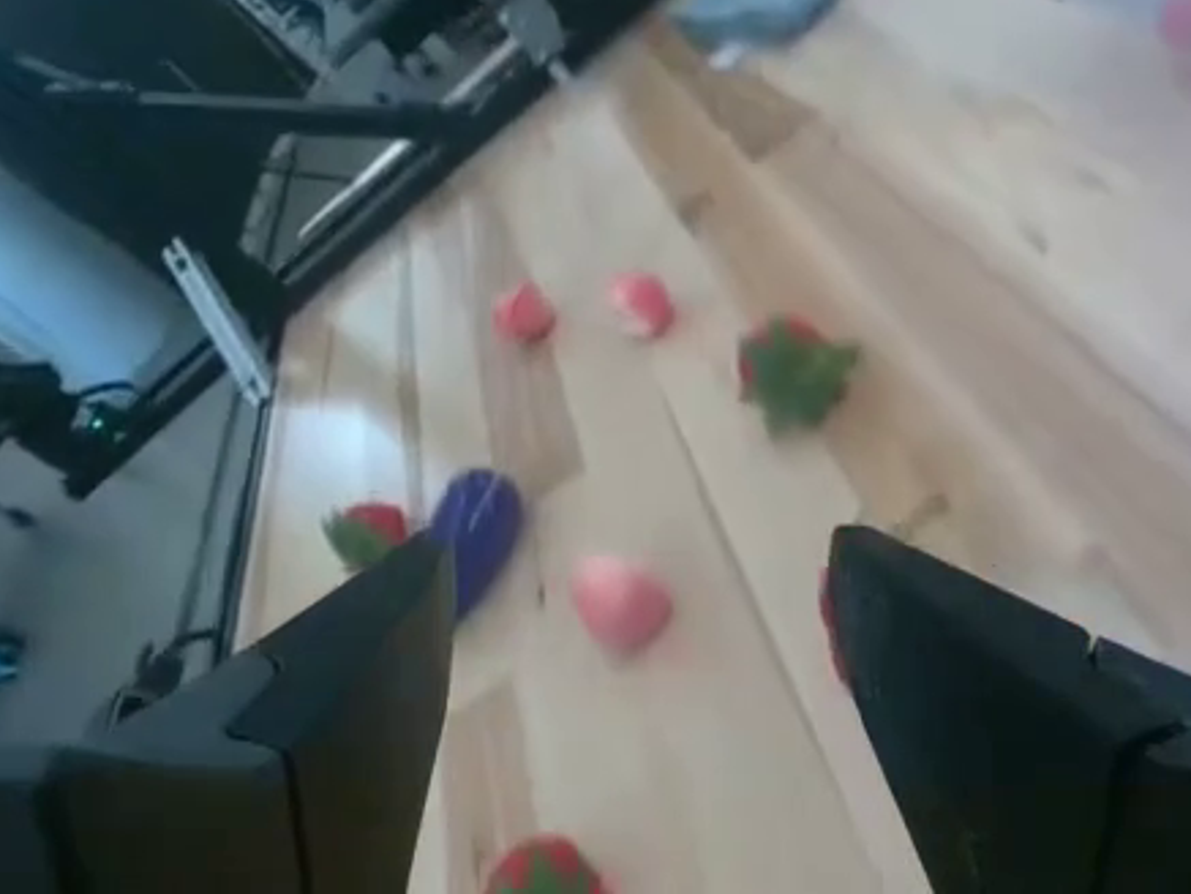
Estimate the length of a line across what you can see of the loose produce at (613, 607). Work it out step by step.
True size ~ 3.2 cm
Edge pixels: (576, 607), (671, 607)
Apparent size = 671 - 576 = 95 px
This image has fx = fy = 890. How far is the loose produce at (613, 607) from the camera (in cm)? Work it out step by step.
Depth = focal length * true size / apparent size = 890 * 3.2 / 95 = 30.0 cm
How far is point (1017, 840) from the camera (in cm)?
6.9
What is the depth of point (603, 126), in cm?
57.9
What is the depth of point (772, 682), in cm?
26.1
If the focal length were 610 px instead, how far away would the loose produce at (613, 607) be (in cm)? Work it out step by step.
Depth = focal length * true size / apparent size = 610 * 3.2 / 95 = 20.5 cm
